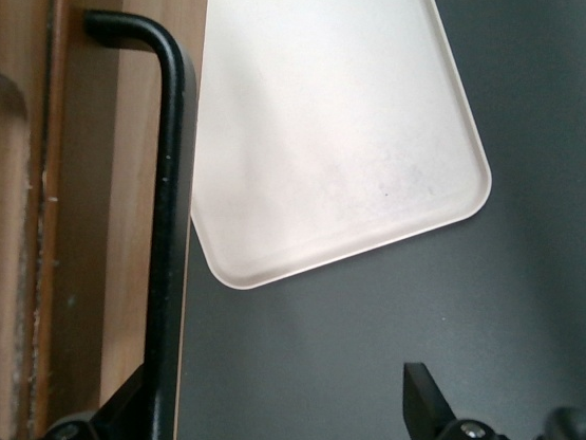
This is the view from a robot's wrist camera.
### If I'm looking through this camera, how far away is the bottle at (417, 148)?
Not visible

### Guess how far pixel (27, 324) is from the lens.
4.7 inches

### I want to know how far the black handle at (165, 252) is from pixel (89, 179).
1.7 inches

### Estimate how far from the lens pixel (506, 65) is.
14.1 inches

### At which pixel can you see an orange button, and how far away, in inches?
No orange button in this image

